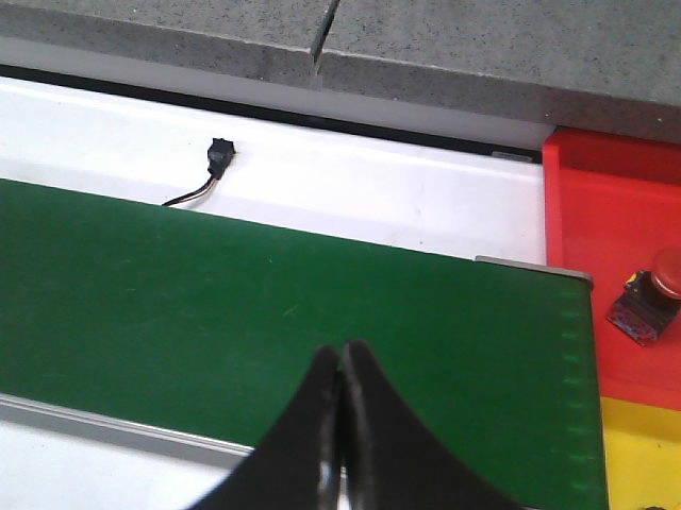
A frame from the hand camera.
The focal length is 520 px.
In the left-right direction, the red button is displaced from the claw by 0.217 meters right.
In the left-right direction, the yellow tray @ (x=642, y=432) is displaced from the claw by 0.203 meters right.
The fingertips would come level with the red button after a forward move of 0.232 meters.
